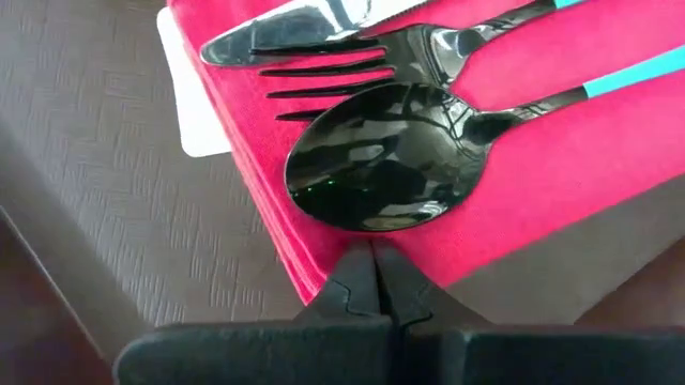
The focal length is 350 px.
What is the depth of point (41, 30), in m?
0.125
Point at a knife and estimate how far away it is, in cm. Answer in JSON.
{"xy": [307, 21], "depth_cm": 10.8}
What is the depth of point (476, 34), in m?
0.109
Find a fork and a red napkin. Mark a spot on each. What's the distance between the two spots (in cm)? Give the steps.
Fork: at (429, 49), depth ≈ 10.9 cm
Red napkin: at (595, 153), depth ≈ 10.8 cm
Offset in the image plane ≈ 6.2 cm
Depth offset = 10.9 - 10.8 = 0.1 cm
Distance = sqrt(offset in the image plane^2 + depth offset^2) = sqrt(6.2^2 + 0.1^2) = 6.2 cm
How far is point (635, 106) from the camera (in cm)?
10.9
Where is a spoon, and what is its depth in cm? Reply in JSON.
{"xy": [386, 165], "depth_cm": 10.4}
